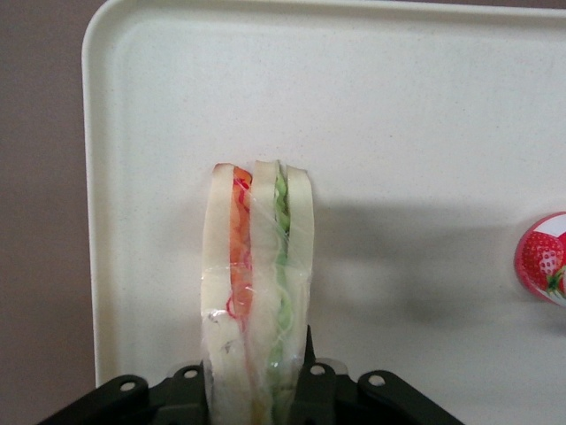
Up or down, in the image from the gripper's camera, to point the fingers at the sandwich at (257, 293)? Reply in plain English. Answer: To line up on the sandwich at (257, 293), the camera view shows the gripper should go up.
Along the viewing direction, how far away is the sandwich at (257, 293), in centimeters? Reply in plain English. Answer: The z-distance from the camera to the sandwich at (257, 293) is 12.8 centimetres.
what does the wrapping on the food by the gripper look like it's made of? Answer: clear plastic film
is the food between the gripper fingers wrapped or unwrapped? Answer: wrapped
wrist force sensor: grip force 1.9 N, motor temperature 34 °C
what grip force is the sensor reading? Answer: 1.9 N
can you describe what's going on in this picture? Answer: a black gripper is reaching in from the bottom edge around a sandwich on a pale tray. off to the right, partly cut off, is a round item with strawberries pictured on it. the surface beyond the tray is a dull brownish colour.
